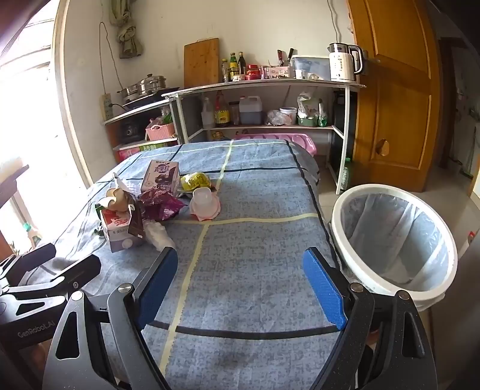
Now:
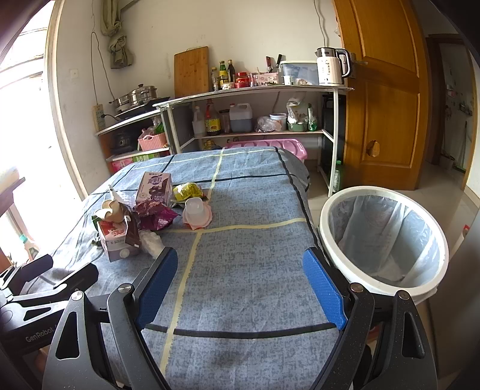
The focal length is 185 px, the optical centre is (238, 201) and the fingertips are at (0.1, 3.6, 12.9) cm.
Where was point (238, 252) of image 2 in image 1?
[247, 246]
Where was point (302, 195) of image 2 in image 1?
[313, 190]
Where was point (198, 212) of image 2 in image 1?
[205, 203]
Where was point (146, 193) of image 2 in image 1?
[152, 181]
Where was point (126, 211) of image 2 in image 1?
[131, 199]
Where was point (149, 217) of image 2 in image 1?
[154, 207]
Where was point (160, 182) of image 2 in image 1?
[167, 170]
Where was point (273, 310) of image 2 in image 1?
[282, 309]
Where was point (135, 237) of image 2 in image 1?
[139, 227]
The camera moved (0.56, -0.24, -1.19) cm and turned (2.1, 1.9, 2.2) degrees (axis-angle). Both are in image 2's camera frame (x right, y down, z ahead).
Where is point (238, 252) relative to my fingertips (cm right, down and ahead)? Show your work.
Same point in image 1: (247, 246)
Lens distortion: small
Corrected for the turn = (247, 246) rotated by (-2.1, -1.9, -2.2) degrees = (243, 253)
Shift in x = 243 - 238 = 5 px, too small to triangulate
Estimated depth ~ 22.2 cm
Right of the camera = (x - centre x) * depth / focal length = (238 - 238) * 22.2 / 185 = 0.0 cm
Down from the camera = (y - centre y) * depth / focal length = (252 - 201) * 22.2 / 185 = 6.1 cm
Offset = (right, down, depth) - fingertips = (0.0, 6.1, 22.2) - (0.1, 3.6, 12.9) = (-0.1, 2.5, 9.3) cm
Between the fingers? no
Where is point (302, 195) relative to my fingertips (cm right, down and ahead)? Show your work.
Same point in image 1: (313, 190)
Lens distortion: small
Corrected for the turn = (313, 190) rotated by (-2.1, -1.9, -2.2) degrees = (305, 194)
Shift in x = 305 - 302 = 3 px, too small to triangulate
Estimated depth ~ 31.4 cm
Right of the camera ~ 11.2 cm
Down from the camera ~ -1.1 cm
Offset = (right, down, depth) - fingertips = (11.2, -1.1, 31.4) - (0.1, 3.6, 12.9) = (11.1, -4.7, 18.5) cm
Between the fingers? no
